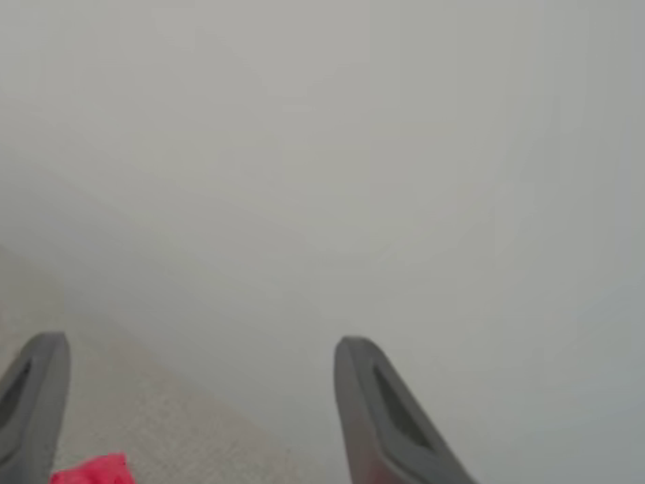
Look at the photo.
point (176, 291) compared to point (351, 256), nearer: point (351, 256)
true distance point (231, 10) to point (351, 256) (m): 0.20
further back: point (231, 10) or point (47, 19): point (47, 19)
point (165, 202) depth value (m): 0.58
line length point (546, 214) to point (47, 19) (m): 0.43
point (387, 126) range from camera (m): 0.47
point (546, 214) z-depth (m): 0.45
